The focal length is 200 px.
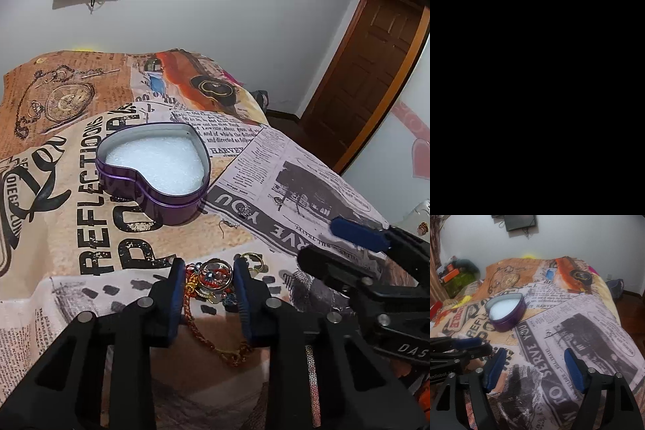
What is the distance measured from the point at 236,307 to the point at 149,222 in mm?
90

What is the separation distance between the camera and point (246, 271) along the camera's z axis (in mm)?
105

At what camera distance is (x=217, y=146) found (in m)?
0.238

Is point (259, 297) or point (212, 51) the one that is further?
point (212, 51)

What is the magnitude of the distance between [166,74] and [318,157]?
1591 millimetres

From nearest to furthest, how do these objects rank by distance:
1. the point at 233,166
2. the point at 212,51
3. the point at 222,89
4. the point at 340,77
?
the point at 233,166, the point at 222,89, the point at 212,51, the point at 340,77

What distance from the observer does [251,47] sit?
114.7cm

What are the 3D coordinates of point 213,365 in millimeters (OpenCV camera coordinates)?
(0, 80, 86)

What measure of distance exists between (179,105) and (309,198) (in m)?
0.306

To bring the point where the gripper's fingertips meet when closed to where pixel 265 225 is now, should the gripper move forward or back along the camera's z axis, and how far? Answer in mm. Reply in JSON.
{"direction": "forward", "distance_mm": 45}

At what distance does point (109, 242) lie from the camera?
0.127 m

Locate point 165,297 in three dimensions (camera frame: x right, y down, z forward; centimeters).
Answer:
(-2.2, 3.7, 8.4)

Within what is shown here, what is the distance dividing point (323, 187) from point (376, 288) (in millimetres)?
183

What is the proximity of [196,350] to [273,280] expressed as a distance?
3.06 inches

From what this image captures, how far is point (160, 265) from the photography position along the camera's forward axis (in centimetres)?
13.5

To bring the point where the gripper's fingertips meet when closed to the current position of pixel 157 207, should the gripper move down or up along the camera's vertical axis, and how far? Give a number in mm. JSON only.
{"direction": "up", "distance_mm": 40}

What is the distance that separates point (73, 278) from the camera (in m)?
0.098

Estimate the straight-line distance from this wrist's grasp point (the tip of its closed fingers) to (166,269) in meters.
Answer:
0.031

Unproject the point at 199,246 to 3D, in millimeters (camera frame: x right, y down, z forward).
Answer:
(-11, 24, 151)

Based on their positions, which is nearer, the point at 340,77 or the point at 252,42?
the point at 252,42

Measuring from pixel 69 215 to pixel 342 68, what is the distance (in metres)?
2.201

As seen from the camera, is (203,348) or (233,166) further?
(233,166)

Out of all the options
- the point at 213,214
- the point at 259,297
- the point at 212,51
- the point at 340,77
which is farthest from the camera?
the point at 340,77

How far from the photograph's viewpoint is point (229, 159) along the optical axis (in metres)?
0.230

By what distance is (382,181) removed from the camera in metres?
0.819

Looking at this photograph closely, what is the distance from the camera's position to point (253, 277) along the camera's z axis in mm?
143

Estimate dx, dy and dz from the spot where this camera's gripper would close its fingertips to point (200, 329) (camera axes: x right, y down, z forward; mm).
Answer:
(-5, 32, -28)
